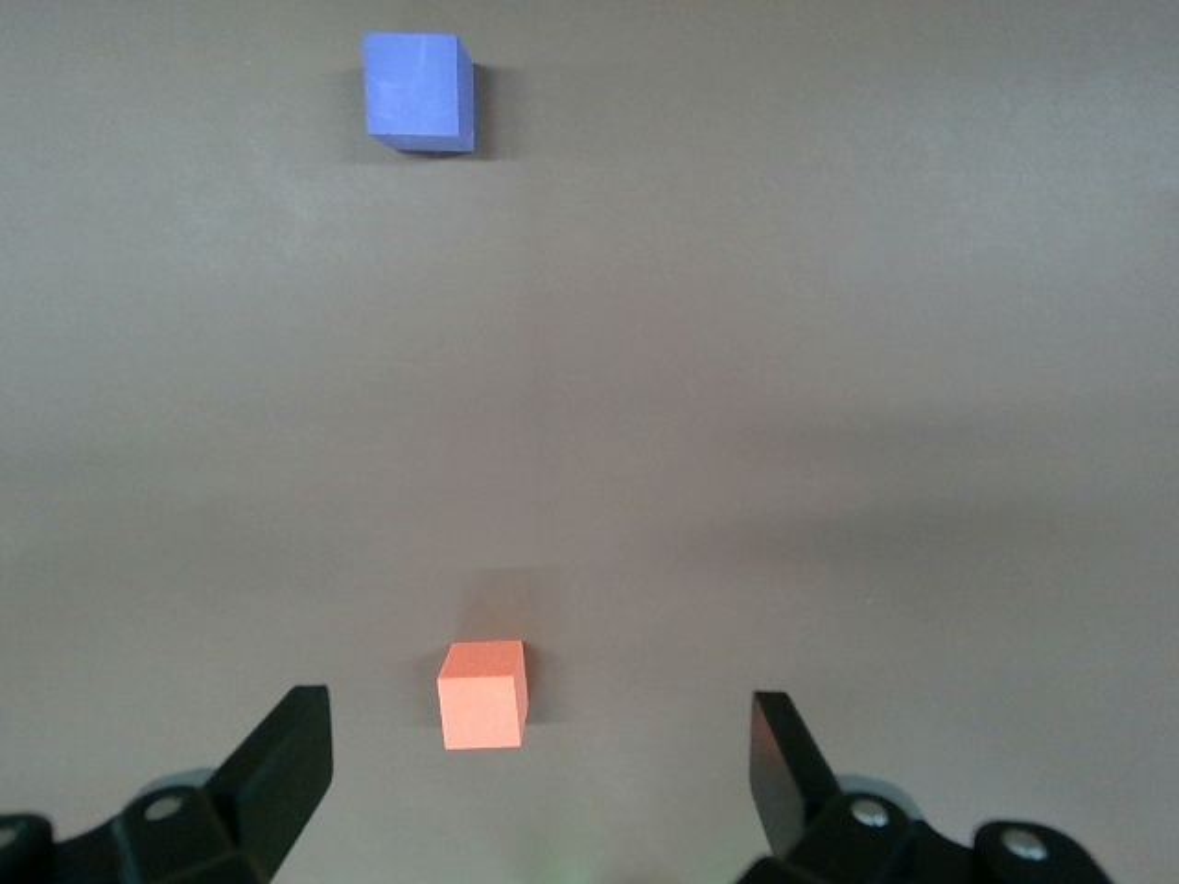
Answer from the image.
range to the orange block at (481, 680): 0.551 metres
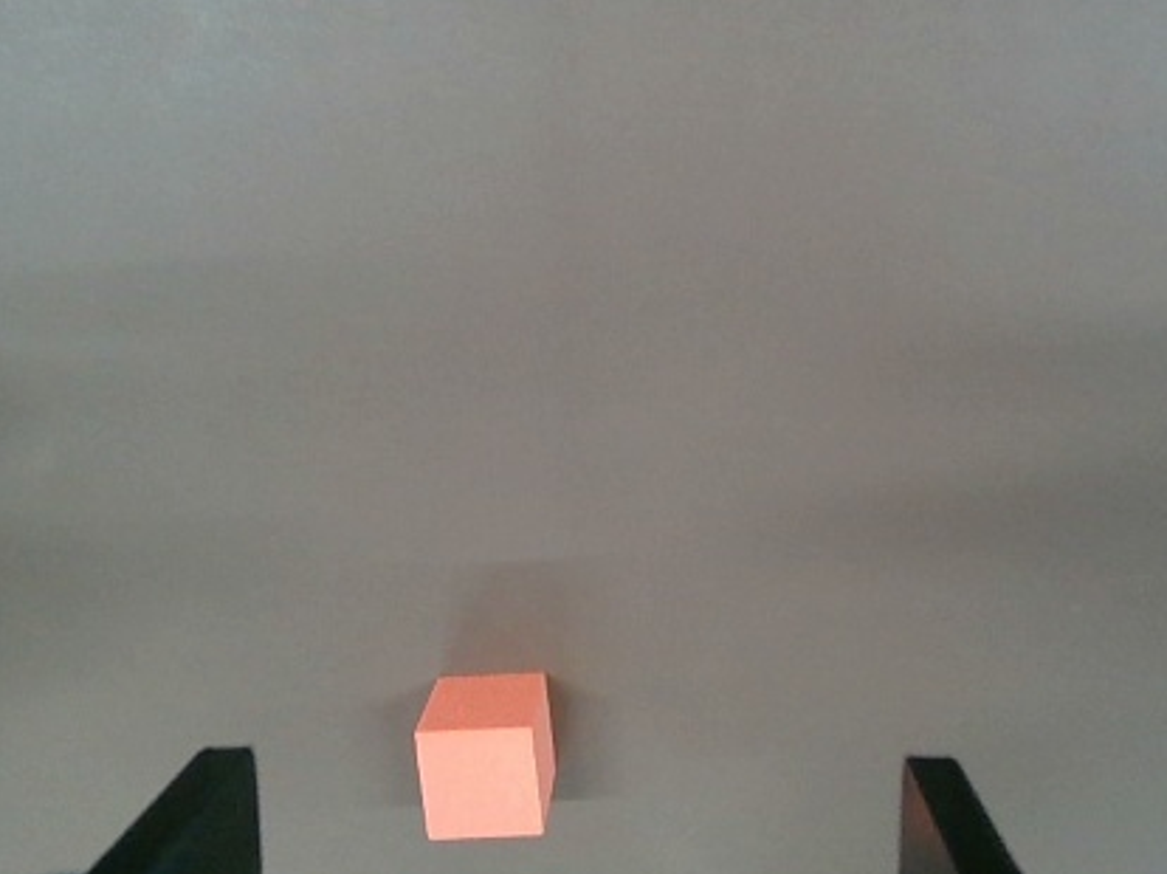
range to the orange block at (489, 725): 0.553 metres
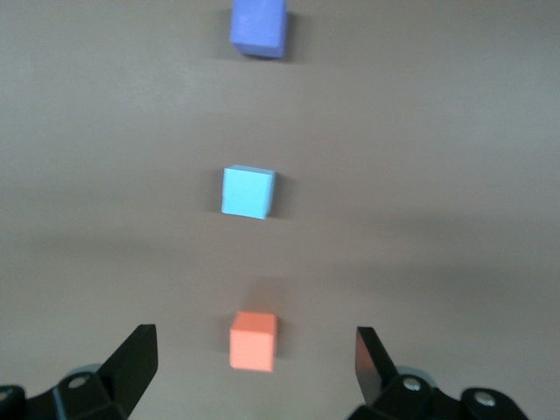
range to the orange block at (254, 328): 0.513 metres
